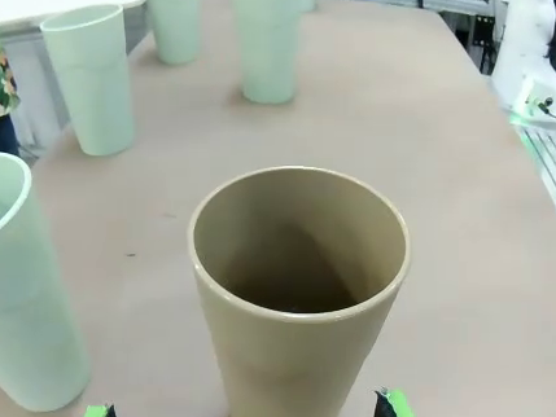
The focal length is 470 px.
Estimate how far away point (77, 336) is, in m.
0.300
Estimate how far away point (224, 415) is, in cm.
29.9
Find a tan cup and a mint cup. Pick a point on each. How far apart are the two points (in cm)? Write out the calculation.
Tan cup: at (301, 247), depth ≈ 23.2 cm
Mint cup: at (30, 337), depth ≈ 24.7 cm
Gap across the image ≈ 15.4 cm
Depth gap = 24.7 − 23.2 = 1.5 cm
Total distance = √(gap across the image² + depth gap²) = √(15.4² + 1.5²) = 15.5 cm
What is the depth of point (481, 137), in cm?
51.0
